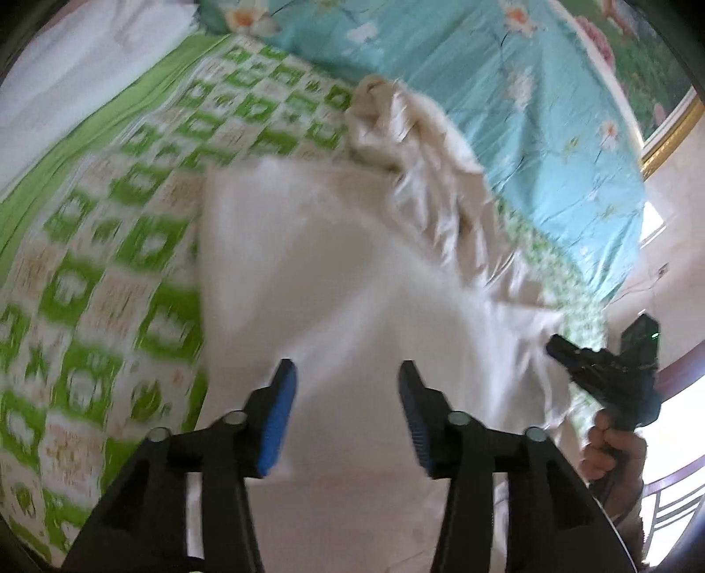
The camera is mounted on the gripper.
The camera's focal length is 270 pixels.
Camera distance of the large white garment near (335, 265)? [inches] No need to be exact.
Around 7 in.
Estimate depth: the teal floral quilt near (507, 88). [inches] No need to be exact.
About 11 in from the camera.
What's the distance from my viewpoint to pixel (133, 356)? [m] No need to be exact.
Somewhere near 0.12 m.
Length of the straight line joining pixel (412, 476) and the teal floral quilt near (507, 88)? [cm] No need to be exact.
They're about 51 cm apart.
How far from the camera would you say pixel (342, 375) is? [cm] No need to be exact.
It's about 16 cm away.
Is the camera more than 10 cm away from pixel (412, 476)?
Yes.
